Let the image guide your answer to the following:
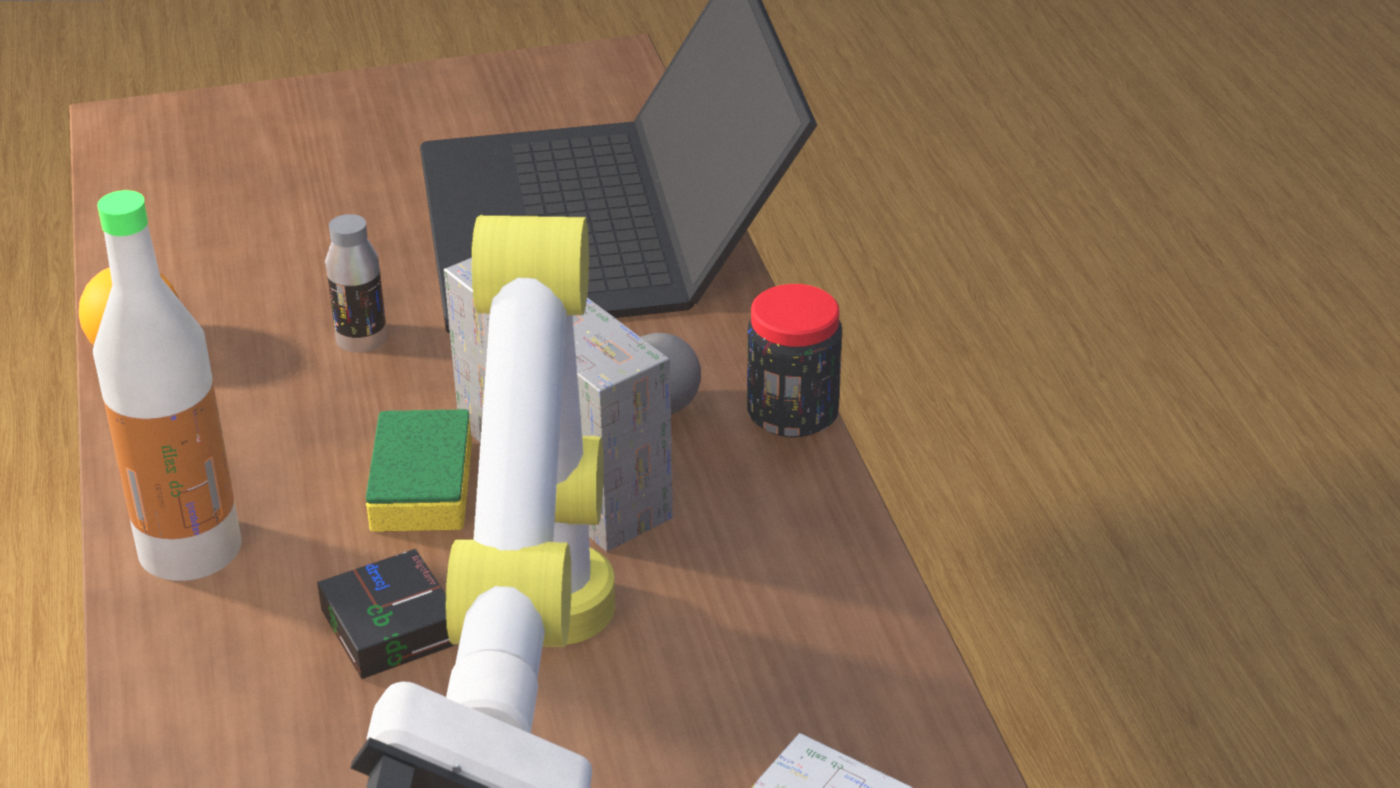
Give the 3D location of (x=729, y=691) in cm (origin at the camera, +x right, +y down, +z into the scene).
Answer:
(2.0, 20.5, 145.1)

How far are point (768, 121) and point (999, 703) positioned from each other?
1.128m

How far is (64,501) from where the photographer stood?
3.007 m

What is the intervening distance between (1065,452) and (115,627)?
1842mm

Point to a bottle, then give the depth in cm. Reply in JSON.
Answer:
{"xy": [355, 286], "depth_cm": 173.3}

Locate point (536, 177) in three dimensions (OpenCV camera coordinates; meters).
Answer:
(-0.153, -0.203, 1.974)

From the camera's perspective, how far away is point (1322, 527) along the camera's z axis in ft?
9.658

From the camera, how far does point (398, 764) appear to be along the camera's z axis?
3.528 ft

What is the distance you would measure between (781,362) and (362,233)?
0.366 metres

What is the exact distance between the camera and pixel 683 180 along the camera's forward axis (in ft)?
6.252

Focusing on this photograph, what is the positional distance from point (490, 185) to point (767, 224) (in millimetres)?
1652

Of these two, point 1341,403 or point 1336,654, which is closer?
point 1336,654

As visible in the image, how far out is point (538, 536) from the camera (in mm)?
1219

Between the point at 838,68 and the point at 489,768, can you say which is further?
the point at 838,68

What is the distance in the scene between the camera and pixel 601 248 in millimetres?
1874

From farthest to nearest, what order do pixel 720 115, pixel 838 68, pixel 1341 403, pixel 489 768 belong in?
1. pixel 838 68
2. pixel 1341 403
3. pixel 720 115
4. pixel 489 768

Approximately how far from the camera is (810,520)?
5.232 feet

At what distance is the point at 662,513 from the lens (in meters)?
1.586
